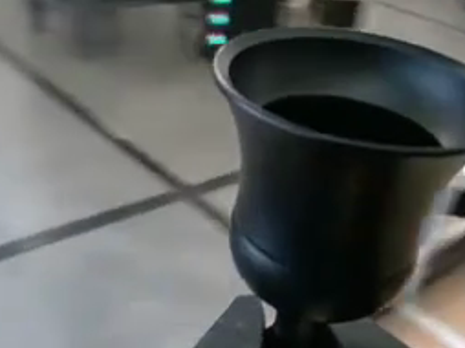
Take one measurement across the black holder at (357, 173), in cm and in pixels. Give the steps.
Physical size ≈ 4.3 cm
Edge pixels: (357, 32), (384, 302)
Apparent size = √((384 - 357)² + (302 - 32)²) = 271 px
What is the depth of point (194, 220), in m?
2.279
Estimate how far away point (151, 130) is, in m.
2.905
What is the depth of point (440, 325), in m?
0.538
